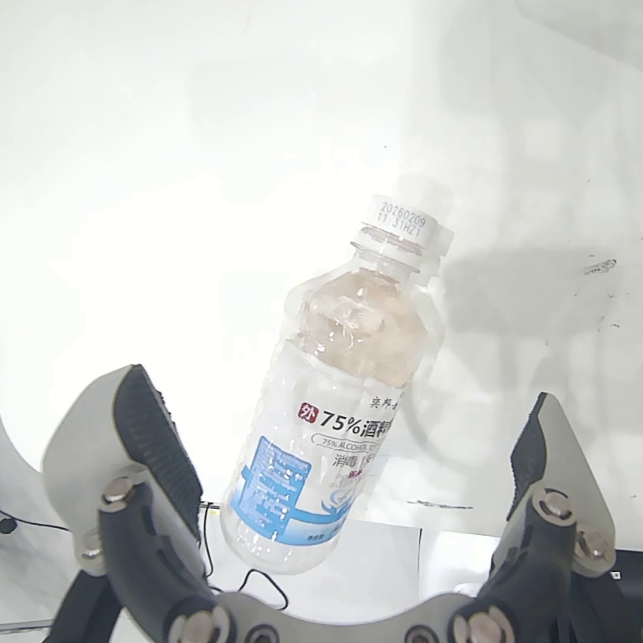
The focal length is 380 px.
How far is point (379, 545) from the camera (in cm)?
97.8
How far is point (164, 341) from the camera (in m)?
0.238
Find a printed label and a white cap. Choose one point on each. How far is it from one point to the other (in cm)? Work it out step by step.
Printed label: at (322, 425), depth ≈ 14.9 cm
White cap: at (395, 232), depth ≈ 14.0 cm
Offset in the image plane ≈ 7.8 cm
Depth offset = 14.9 - 14.0 = 0.9 cm
Distance = √(offset in the image plane² + depth offset²) = √(7.8² + 0.9²) = 7.9 cm
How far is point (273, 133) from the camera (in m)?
0.183
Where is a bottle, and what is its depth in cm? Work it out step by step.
Pixel: (350, 350)
Opposite edges: (257, 567), (411, 207)
Size in the image = √((411 - 257)² + (567 - 207)²) = 392 px
Actual size ≈ 16.4 cm
Distance from the camera = focal length × actual size / size in the image = 380 × 16.4 / 392 = 15.9 cm
